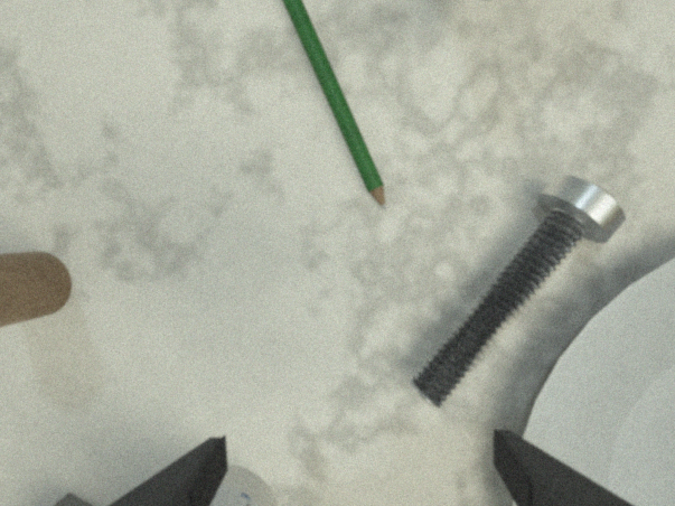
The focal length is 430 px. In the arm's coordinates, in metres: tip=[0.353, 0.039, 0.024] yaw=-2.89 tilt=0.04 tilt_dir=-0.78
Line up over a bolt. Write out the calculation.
Bolt: pixel (523, 275)
Where the gripper would land: (362, 357)
Offset right in the picture: about 0.061 m
Offset up in the picture: about 0.036 m
Picture right, in the arm's axes = (cos(yaw), sin(yaw)) = (cos(-2.89), sin(-2.89)) = (-0.969, -0.249)
Picture up, in the arm's axes = (-sin(yaw), cos(yaw)) = (0.249, -0.969)
Move = offset right * picture right + offset up * picture up = 0.061 * (-0.969, -0.249) + 0.036 * (0.249, -0.969) = (-0.050, -0.050) m
Target = tip + move = (0.353, 0.039) + (-0.050, -0.050) = (0.303, -0.011) m
Length of the move = sqrt((-0.050)^2 + (-0.050)^2) = 0.071 m
Lined up already (within 0.02 m)? 0.071 >= 0.02, so no
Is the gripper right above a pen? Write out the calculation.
Pen: pixel (335, 96)
Where the gripper would land: (362, 357)
Offset right in the picture: about -0.009 m
Offset up in the picture: about 0.108 m
Picture right, in the arm's axes = (cos(yaw), sin(yaw)) = (cos(-2.89), sin(-2.89)) = (-0.969, -0.249)
Picture up, in the arm's axes = (-sin(yaw), cos(yaw)) = (0.249, -0.969)
Move = offset right * picture right + offset up * picture up = -0.009 * (-0.969, -0.249) + 0.108 * (0.249, -0.969) = (0.036, -0.102) m
Target = tip + move = (0.353, 0.039) + (0.036, -0.102) = (0.389, -0.063) m
Length of the move = sqrt(0.036^2 + (-0.102)^2) = 0.108 m
Lined up (within 0.02 m)? 0.108 >= 0.02, so no
